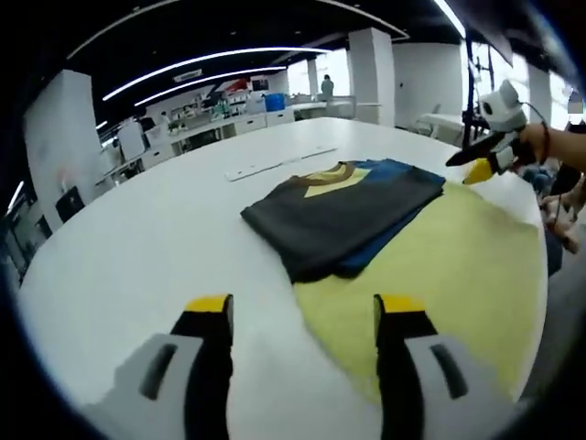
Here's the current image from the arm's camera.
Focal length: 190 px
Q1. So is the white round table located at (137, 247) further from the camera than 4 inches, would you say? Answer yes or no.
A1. Yes

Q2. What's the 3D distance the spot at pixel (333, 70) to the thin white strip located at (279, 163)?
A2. Roughly 224.2 inches.

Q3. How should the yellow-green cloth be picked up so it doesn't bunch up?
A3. Grip it by an edge or corner and lift it slowly, keeping the fabric spread out.

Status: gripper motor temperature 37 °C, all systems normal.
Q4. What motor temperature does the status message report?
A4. The status message reports a gripper motor temperature of 37 °C.

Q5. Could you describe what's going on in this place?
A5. A white table in a large indoor room has folded dark fabric and a spread-out yellow-green cloth on it. Two gripper jaws with yellow tips reach in from the bottom, and a hand on the right holds another device with a yellow tip. Cluttered work surfaces and a standing person are visible in the background.

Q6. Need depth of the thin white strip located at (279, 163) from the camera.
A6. Depth: 17.7 inches.

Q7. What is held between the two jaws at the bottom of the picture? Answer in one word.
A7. Nothing

